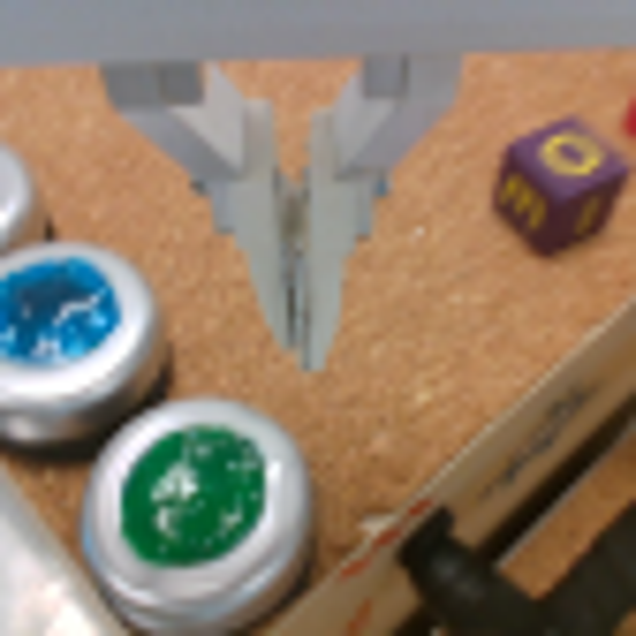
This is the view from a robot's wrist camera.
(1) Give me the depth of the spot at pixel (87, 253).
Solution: 28 cm
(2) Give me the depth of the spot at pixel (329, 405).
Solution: 29 cm
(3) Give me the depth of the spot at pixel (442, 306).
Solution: 32 cm
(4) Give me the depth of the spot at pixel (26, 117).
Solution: 38 cm
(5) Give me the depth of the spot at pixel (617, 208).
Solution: 35 cm
